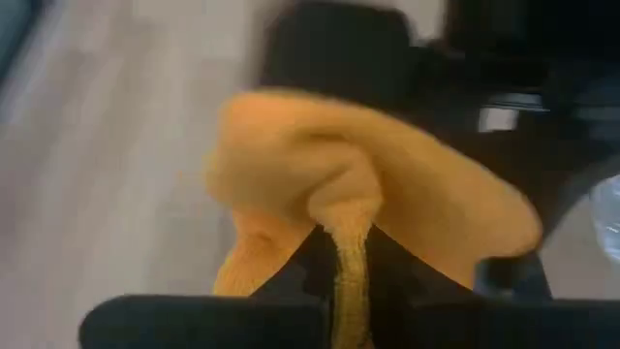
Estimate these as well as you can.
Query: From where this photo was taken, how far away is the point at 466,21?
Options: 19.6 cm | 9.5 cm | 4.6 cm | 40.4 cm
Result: 9.5 cm
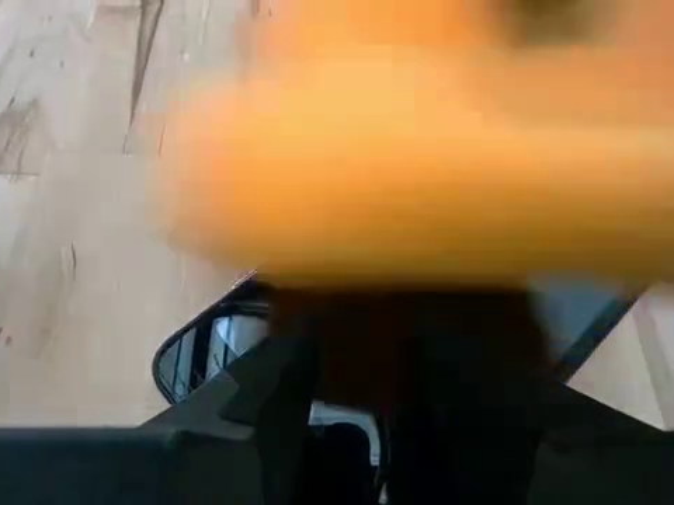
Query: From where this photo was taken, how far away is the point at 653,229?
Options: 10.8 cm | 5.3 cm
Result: 10.8 cm
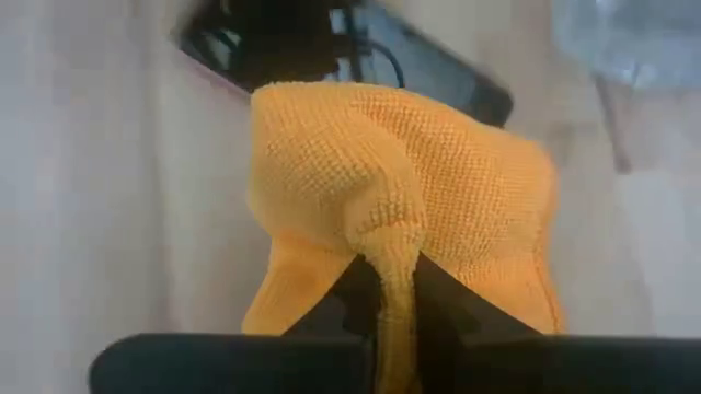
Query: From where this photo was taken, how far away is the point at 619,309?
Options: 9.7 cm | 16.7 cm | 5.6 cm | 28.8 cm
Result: 16.7 cm
